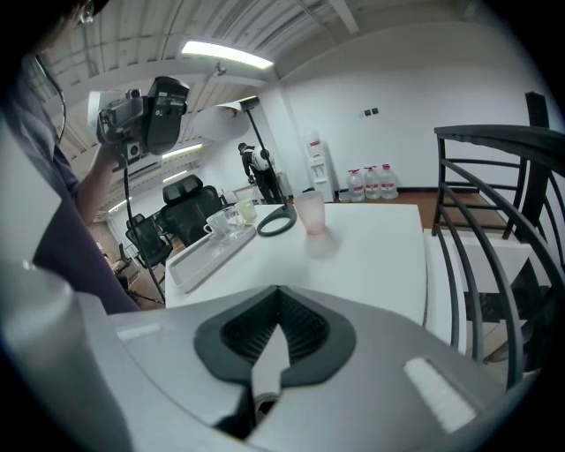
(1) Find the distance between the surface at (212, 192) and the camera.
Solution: 115.5 cm from the camera.
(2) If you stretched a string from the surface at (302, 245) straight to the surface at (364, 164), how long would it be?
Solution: Looks like 236.3 cm.
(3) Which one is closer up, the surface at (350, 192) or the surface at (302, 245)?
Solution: The surface at (302, 245), I think.
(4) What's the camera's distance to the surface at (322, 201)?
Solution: It's 32.5 cm away.
